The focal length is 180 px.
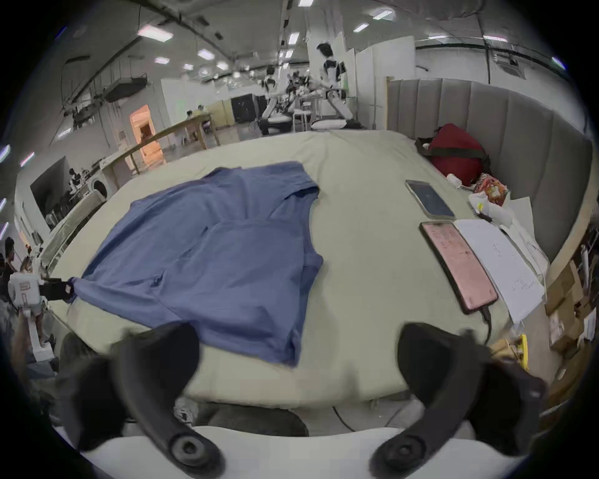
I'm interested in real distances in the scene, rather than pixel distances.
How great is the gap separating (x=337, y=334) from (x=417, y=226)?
0.718 ft

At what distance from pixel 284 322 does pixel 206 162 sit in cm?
79.3

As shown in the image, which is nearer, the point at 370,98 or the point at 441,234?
the point at 441,234

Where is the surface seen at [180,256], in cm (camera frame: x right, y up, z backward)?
(-19.2, -2.7, -24.4)

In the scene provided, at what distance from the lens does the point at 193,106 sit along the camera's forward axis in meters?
5.03

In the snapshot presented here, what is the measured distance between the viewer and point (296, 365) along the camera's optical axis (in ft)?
0.44

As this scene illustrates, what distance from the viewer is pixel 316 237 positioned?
25.5 cm

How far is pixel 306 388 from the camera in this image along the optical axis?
4.67 inches

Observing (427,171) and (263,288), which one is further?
(427,171)

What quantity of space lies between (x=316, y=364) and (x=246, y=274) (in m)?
0.13

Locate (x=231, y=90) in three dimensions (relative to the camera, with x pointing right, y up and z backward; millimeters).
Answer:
(-2723, 5911, -5028)

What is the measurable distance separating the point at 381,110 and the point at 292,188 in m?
3.16

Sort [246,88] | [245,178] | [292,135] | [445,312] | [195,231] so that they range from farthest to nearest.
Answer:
1. [246,88]
2. [292,135]
3. [245,178]
4. [195,231]
5. [445,312]

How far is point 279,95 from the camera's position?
8.929 feet

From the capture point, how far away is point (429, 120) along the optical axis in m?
0.51

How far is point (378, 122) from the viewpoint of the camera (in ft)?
8.10

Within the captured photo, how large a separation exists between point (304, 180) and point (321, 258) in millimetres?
216

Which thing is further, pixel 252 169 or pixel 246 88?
pixel 246 88

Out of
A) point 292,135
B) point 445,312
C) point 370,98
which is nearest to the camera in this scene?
point 445,312

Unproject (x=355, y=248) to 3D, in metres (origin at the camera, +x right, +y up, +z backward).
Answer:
(0.076, -0.012, -0.234)

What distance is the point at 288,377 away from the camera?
12.8 centimetres

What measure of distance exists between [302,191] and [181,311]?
285 mm

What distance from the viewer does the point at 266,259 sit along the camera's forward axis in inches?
8.64
